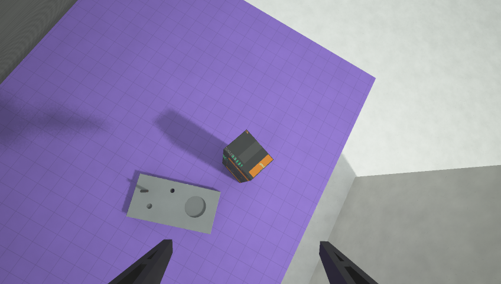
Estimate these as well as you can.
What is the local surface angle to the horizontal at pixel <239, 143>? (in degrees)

Approximately 0 deg

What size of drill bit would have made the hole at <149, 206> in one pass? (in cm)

Approximately 0.8 centimeters

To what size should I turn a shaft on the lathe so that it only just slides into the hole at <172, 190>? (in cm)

Approximately 0.7 centimeters

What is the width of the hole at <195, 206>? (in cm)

Approximately 3.3 centimeters

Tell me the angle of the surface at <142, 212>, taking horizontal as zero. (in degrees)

Approximately 0 deg

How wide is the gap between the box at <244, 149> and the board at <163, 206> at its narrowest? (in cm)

Approximately 3.3 centimeters

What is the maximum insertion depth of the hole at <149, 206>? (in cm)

Approximately 0.5 centimeters

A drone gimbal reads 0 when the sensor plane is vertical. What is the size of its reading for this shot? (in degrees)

Approximately 77 deg

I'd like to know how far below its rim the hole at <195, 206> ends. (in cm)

Approximately 0.6 centimeters

